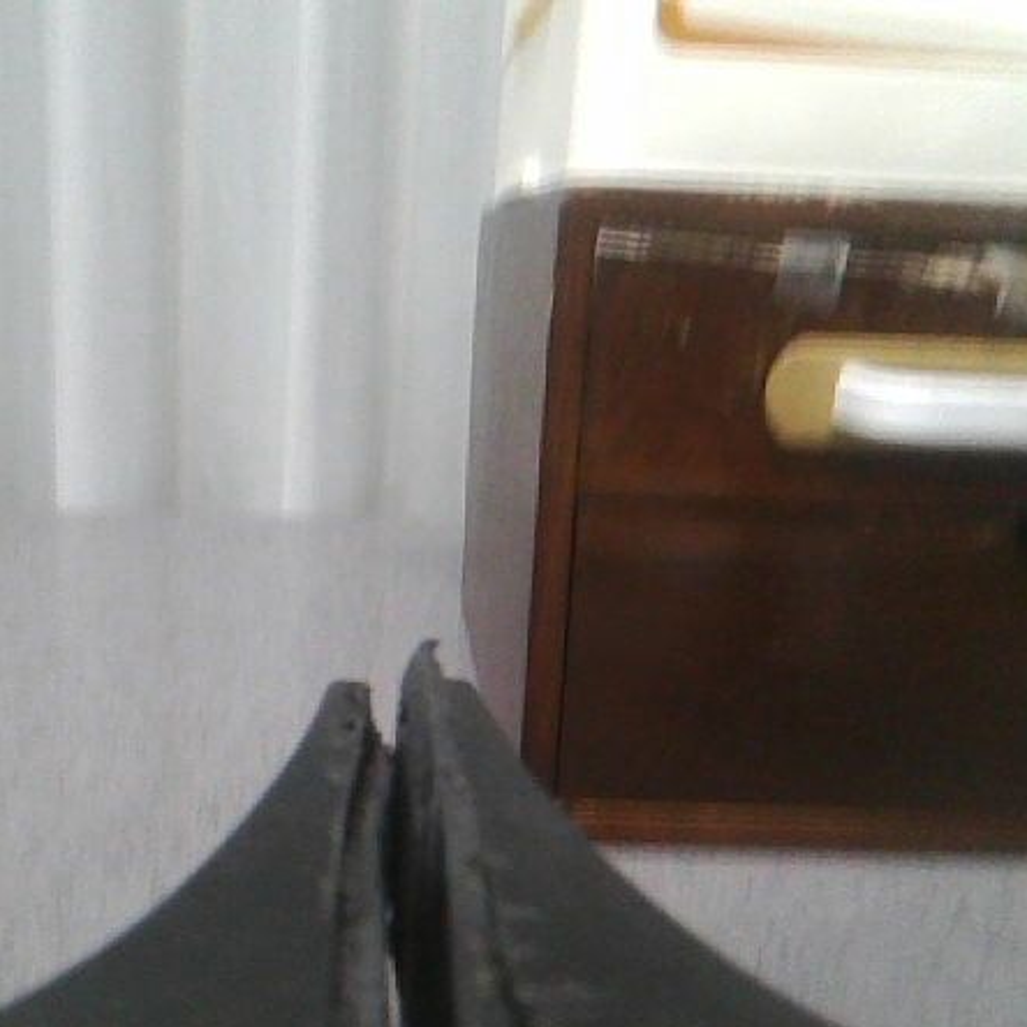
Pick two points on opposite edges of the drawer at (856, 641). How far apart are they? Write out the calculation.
Real span ≈ 10.5 cm
Opposite edges: (849, 809), (862, 502)
Apparent span = √((862 - 849)² + (809 - 502)²) = 307 px
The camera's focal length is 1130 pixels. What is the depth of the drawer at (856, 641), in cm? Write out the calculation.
Distance = focal length × real span / apparent span = 1130 × 10.5 / 307 = 38.6 cm
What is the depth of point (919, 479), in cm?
35.7
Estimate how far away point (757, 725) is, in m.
0.38
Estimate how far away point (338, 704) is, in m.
0.11
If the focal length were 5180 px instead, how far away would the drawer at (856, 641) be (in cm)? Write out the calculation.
Distance = focal length × real span / apparent span = 5180 × 10.5 / 307 = 177.2 cm
